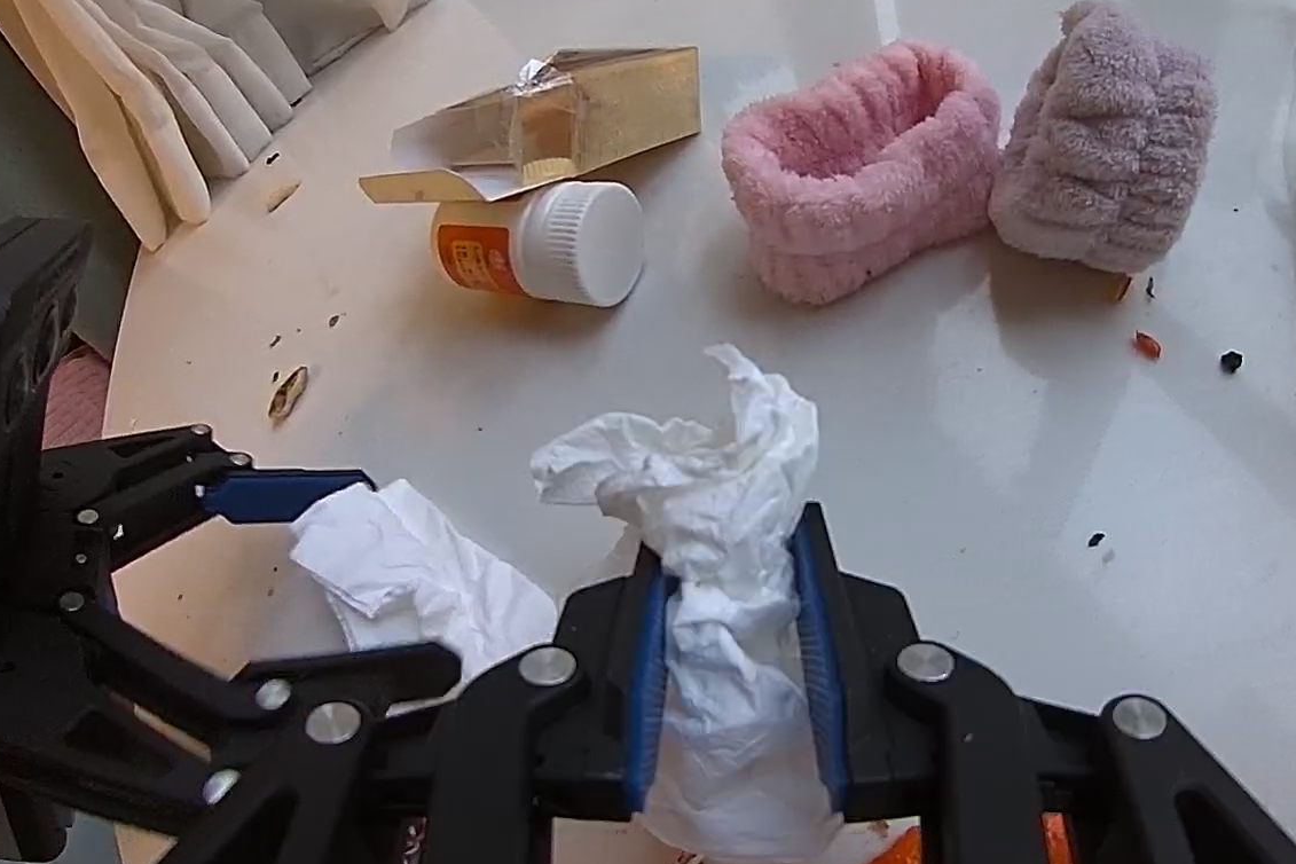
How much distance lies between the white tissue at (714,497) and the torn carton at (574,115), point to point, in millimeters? 156 mm
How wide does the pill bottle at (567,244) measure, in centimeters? 3.4 cm
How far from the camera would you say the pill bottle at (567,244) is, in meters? 0.206 m
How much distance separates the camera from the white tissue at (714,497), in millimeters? 101 mm
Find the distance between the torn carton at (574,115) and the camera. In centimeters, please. 21.2 cm
